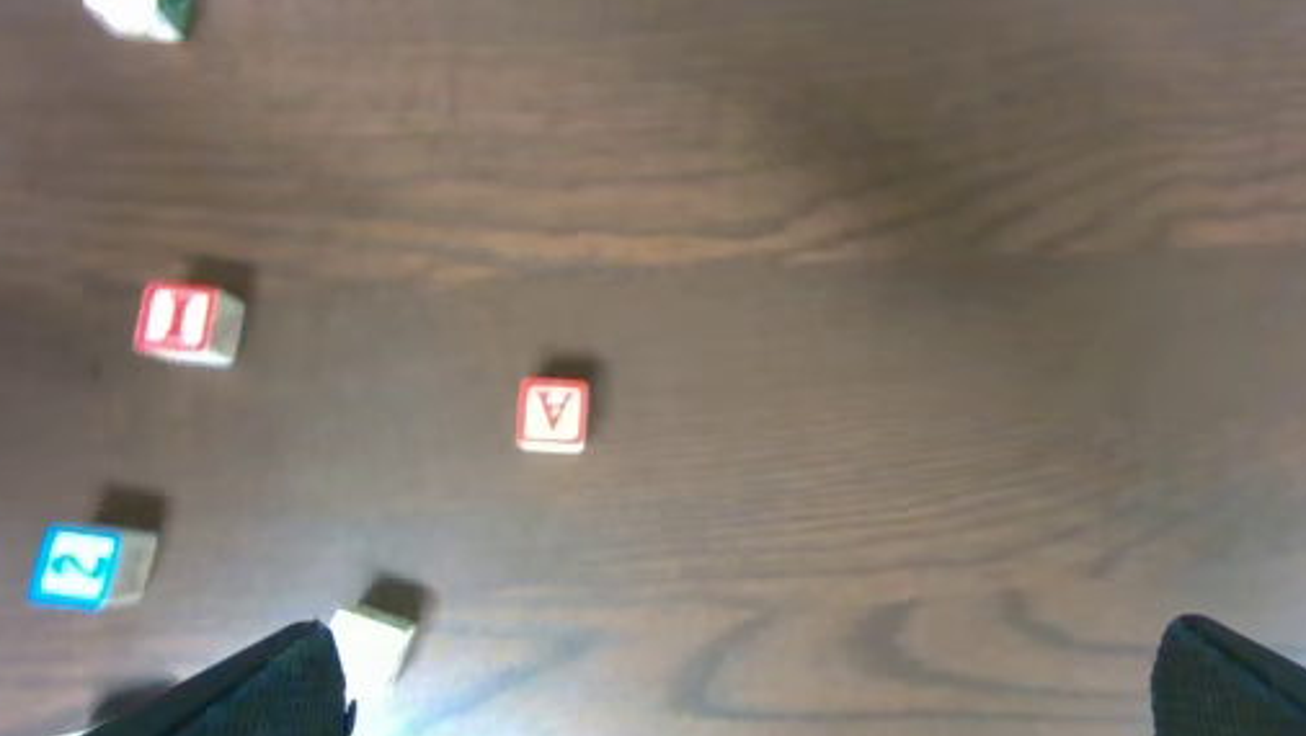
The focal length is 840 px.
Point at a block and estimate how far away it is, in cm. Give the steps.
Location: (189, 321)
Endpoints: (184, 363), (194, 284)
Apparent size = √((194 − 184)² + (363 − 284)²) = 80 px
Actual size ≈ 3.6 cm
Depth = focal length × actual size ÷ apparent size = 840 × 3.6 ÷ 80 = 37.8 cm
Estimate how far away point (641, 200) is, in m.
0.440
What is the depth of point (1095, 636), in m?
0.438
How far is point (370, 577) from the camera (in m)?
0.391
